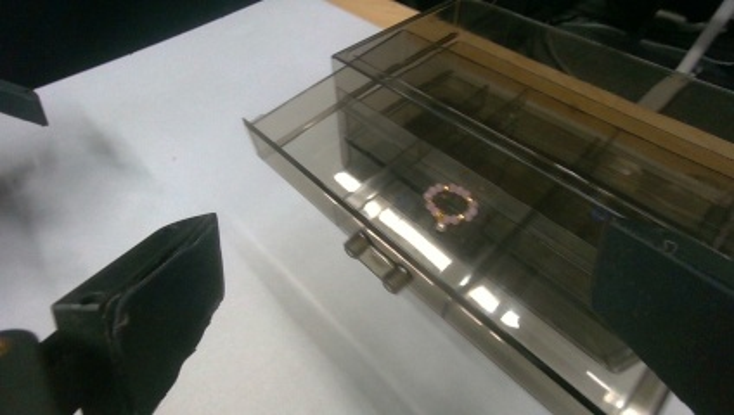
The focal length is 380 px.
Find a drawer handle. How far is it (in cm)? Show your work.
Location: (395, 277)
Opposite edges: (350, 237), (404, 286)
Span in the image = sqrt((404 - 350)^2 + (286 - 237)^2) = 73 px
Actual span: about 3.4 cm
Depth = focal length * actual span / span in the image = 380 * 3.4 / 73 = 17.7 cm
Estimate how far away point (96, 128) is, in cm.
36.7
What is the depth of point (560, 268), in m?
0.201
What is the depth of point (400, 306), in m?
0.245
